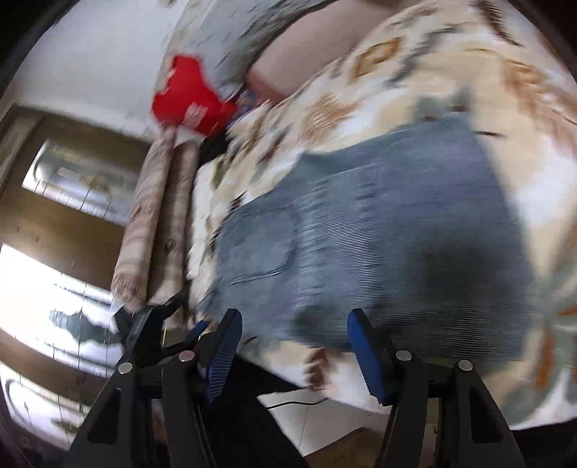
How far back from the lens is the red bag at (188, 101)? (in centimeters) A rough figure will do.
59 centimeters
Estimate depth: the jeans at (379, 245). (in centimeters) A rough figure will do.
16 centimeters
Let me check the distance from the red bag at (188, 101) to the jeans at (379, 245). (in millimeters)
814 millimeters
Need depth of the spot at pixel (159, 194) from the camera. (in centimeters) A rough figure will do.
60 centimeters
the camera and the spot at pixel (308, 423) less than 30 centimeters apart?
No
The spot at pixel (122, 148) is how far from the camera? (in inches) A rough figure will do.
39 inches
